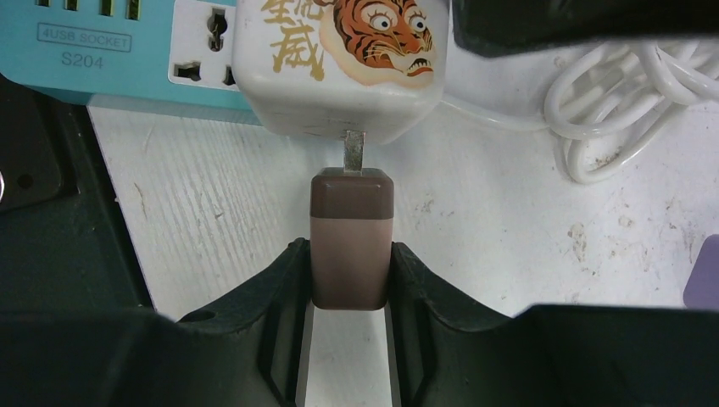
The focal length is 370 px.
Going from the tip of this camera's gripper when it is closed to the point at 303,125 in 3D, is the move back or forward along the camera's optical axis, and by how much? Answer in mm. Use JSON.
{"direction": "back", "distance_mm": 30}

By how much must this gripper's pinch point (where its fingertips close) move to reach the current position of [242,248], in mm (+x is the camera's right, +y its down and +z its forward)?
(-53, 4, 32)

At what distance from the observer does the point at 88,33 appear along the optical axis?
138mm

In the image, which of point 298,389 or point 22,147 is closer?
point 298,389

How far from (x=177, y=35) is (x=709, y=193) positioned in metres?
0.299

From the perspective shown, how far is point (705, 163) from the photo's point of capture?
0.218 meters

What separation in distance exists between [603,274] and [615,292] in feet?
0.045

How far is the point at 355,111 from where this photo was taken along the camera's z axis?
0.102 m

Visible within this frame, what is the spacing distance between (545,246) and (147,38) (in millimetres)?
216

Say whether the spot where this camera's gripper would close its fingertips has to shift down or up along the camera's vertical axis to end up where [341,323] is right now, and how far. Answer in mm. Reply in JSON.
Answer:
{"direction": "down", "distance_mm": 44}

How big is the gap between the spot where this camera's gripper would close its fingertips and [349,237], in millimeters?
35

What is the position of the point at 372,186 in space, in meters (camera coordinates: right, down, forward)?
(0.005, -0.005, 0.113)

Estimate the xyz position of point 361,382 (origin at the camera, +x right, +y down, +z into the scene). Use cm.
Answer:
(0.3, 9.5, 19.3)

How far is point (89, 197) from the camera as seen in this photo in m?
0.170

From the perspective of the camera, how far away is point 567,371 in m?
0.032

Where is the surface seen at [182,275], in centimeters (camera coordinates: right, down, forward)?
(-8.5, 3.6, 17.8)

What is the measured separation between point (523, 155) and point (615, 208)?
0.217ft

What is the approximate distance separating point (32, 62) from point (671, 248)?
330 mm

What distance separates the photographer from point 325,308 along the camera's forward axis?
12.3 cm

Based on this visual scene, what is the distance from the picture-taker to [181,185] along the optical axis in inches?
6.94

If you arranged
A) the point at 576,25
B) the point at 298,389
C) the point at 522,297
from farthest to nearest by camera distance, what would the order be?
the point at 522,297, the point at 298,389, the point at 576,25

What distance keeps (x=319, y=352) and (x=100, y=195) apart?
13.1 centimetres

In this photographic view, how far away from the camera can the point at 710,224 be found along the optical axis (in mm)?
221

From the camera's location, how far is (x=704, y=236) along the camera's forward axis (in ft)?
0.723

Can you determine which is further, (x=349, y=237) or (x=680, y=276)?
(x=680, y=276)

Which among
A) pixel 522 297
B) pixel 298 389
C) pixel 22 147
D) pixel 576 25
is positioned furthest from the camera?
pixel 522 297

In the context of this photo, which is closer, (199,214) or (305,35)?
(305,35)
